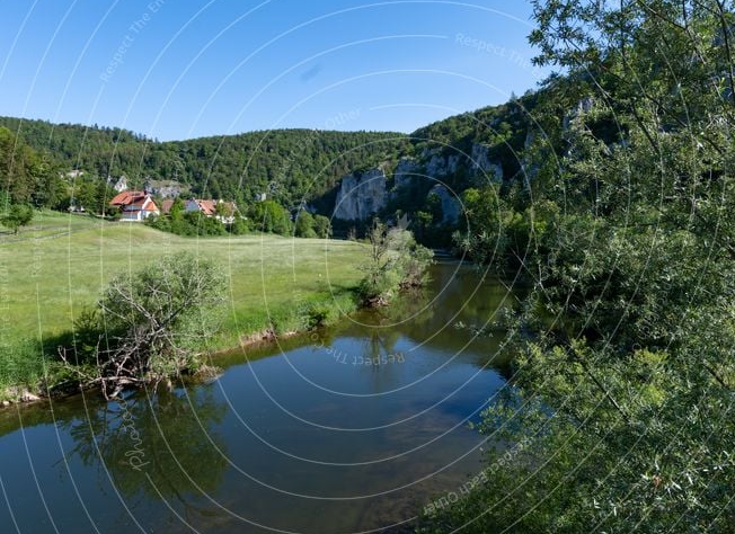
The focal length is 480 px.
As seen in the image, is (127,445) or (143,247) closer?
(127,445)

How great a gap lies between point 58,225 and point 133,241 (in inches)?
456

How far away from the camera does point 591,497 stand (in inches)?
275

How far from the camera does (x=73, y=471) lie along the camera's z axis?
17819 millimetres

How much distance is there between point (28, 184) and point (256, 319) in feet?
172

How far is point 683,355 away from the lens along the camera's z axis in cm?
617

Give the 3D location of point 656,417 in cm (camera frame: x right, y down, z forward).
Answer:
(360, 187, 568)

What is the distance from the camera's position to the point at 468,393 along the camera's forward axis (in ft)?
76.4

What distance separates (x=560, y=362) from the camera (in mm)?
8220

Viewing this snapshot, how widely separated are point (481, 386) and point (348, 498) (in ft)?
35.3

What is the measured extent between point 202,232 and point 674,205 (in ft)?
241

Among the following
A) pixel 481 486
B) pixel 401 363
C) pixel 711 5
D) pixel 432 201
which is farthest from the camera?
pixel 432 201

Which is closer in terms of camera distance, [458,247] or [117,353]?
[458,247]

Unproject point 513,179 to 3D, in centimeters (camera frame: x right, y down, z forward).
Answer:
(324, -193, 1041)

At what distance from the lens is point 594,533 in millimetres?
6127

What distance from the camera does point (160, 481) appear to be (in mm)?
17199

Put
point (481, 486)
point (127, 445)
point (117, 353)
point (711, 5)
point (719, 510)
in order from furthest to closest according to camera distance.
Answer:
point (117, 353) > point (127, 445) > point (481, 486) > point (711, 5) > point (719, 510)

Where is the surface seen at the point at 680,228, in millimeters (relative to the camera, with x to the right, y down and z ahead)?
(4501, -558, 6594)

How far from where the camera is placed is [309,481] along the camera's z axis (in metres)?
16.5

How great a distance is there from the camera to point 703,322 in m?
6.13

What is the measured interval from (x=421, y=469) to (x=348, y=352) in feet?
50.3

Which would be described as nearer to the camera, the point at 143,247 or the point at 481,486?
the point at 481,486

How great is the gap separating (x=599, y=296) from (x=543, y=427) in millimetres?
3367
